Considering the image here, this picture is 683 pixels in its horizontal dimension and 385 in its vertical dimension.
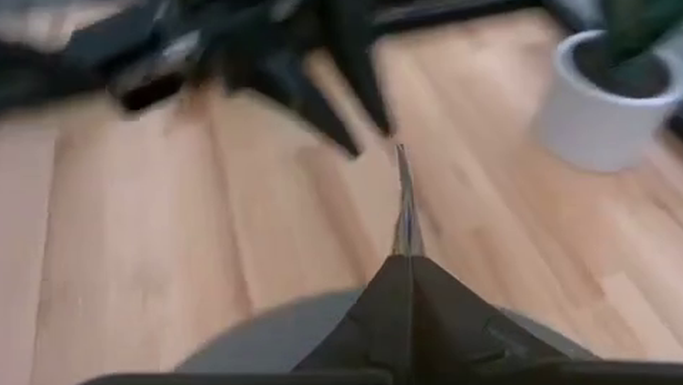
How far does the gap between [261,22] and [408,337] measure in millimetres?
168

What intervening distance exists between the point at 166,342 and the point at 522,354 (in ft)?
0.930

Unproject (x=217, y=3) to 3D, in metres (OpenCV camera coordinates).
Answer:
(-0.053, -0.081, 0.203)

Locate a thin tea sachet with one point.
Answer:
[405,210]

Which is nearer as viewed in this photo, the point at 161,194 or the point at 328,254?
the point at 328,254

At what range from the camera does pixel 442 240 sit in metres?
0.337

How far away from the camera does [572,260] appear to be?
32.2 cm

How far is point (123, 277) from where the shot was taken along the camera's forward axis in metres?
0.330

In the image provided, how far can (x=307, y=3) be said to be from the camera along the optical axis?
21.4 centimetres

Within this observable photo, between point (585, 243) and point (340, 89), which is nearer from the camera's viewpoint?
point (585, 243)

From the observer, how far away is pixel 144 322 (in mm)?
308

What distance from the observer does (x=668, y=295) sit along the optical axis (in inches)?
11.86

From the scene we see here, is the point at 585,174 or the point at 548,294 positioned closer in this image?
the point at 548,294

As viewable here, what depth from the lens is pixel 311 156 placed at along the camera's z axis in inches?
15.53

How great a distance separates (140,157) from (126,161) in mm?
12

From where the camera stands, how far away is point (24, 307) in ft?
1.045

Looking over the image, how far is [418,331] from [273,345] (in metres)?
0.227

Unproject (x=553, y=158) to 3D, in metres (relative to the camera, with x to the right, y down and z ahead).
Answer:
(0.180, -0.028, 0.383)
